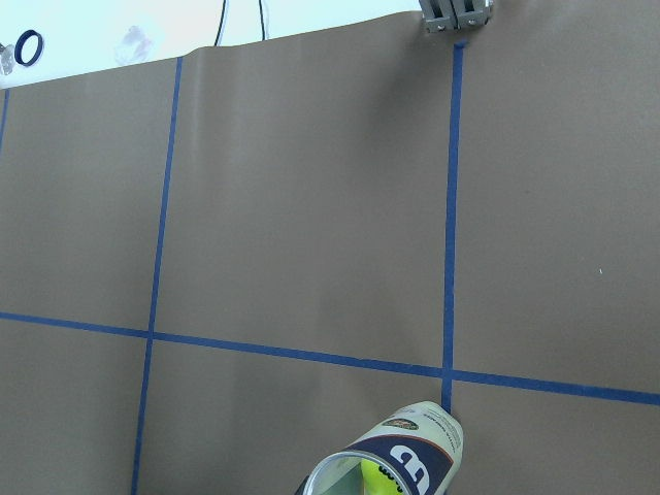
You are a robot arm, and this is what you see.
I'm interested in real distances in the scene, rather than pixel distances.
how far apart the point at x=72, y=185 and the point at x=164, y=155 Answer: About 190 millimetres.
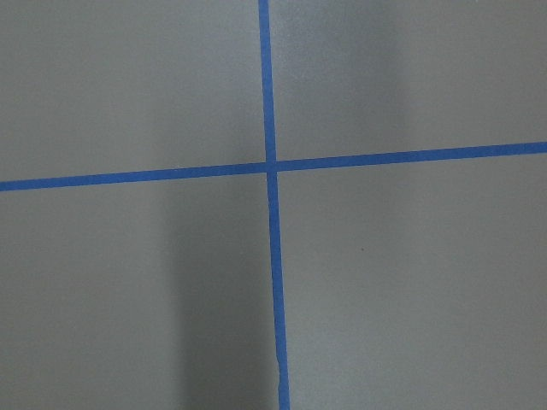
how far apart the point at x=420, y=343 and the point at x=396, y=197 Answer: About 136 millimetres.
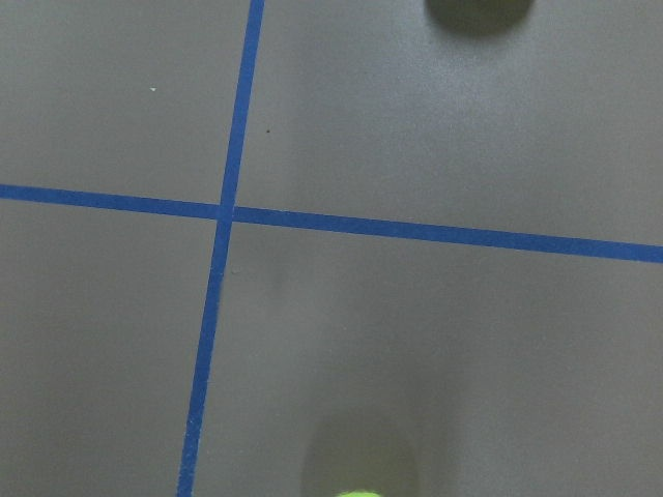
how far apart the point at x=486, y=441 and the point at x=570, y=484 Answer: About 52 millimetres.
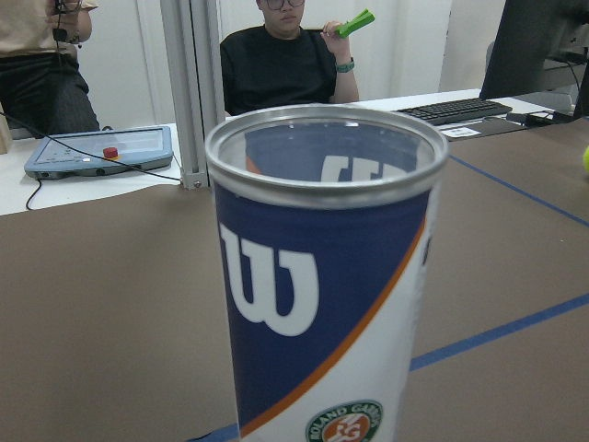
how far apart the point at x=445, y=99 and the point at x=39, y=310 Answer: About 1416 millimetres.
